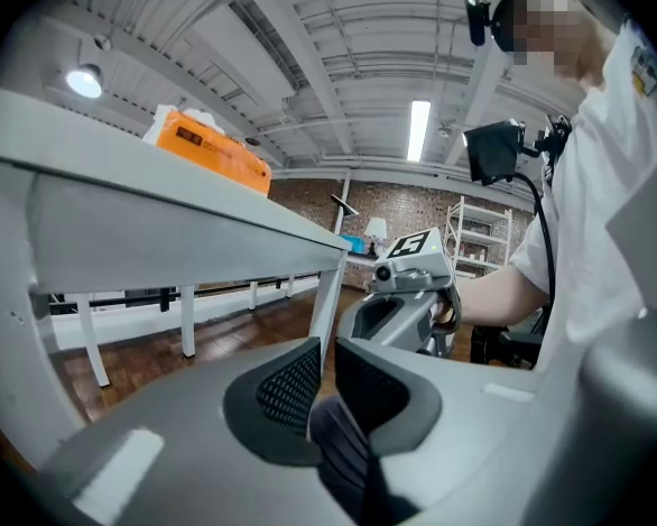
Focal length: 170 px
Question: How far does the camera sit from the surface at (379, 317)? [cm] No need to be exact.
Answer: That's 18 centimetres.

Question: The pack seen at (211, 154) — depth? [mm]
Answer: About 141 millimetres.

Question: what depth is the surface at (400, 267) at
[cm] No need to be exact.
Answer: About 19 centimetres.

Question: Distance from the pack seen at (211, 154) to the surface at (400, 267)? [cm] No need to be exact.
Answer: It comes to 25 centimetres.

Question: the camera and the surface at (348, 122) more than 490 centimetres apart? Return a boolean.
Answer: false

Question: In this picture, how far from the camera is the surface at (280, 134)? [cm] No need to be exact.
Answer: Its depth is about 288 centimetres.

